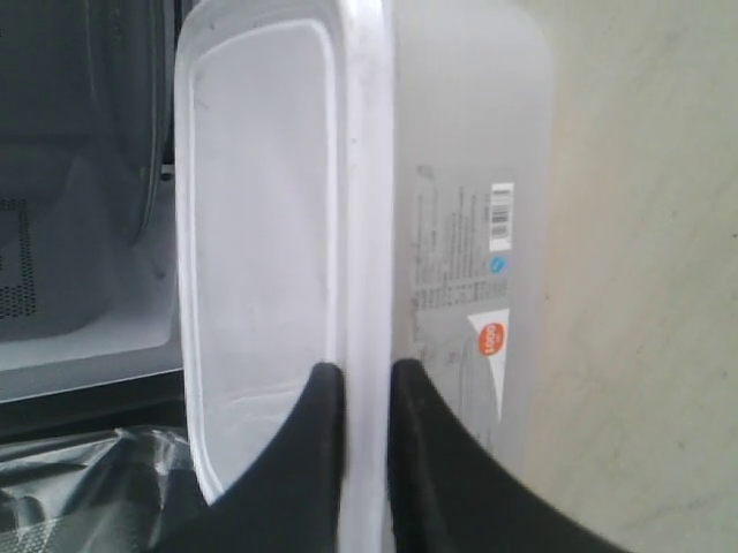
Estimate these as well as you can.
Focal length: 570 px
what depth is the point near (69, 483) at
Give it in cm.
27.2 centimetres
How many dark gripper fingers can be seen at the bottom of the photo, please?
There are two dark gripper fingers.
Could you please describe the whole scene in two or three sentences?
A translucent plastic container with a printed label is in front of the camera, with dark gripper fingers at the bottom of the view. On the left is the grey interior of what looks like a microwave, with shiny black material below it. A pale, beige speckled surface fills the right side.
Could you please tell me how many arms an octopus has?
Eight arms
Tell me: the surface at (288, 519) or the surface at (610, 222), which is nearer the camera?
the surface at (288, 519)
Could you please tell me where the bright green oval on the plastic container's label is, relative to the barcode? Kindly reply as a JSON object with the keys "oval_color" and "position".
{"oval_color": "orange-red, not green", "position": "below the barcode"}
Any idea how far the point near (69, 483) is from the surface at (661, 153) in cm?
28.5 centimetres
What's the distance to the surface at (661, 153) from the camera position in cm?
11.9 centimetres
